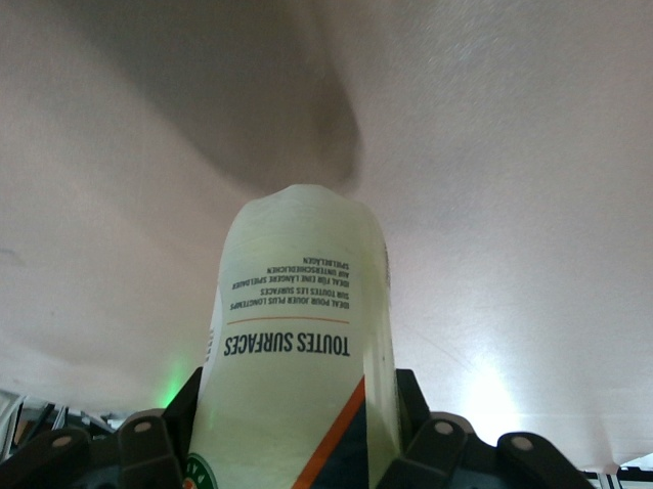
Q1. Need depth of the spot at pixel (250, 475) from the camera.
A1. 3.7 inches.

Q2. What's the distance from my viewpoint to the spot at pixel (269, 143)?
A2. 7.4 inches.

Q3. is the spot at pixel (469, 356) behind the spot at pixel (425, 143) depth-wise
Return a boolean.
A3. True

